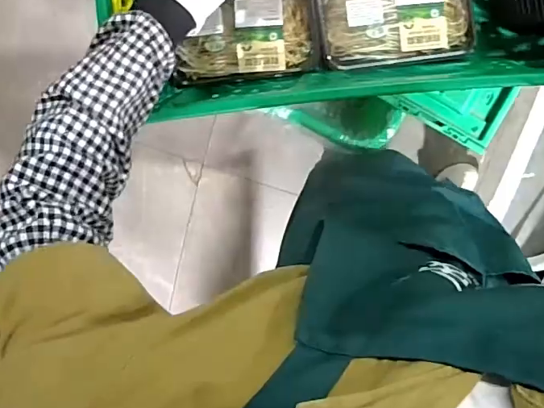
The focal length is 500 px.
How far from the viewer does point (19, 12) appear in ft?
4.329

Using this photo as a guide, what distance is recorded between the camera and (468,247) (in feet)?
1.632

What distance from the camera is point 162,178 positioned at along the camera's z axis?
146.5cm

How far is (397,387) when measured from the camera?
21.8 cm

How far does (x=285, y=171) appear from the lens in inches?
56.30

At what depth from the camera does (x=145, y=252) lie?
156.7 cm

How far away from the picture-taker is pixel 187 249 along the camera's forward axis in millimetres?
1537

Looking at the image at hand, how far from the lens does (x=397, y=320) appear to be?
0.273m
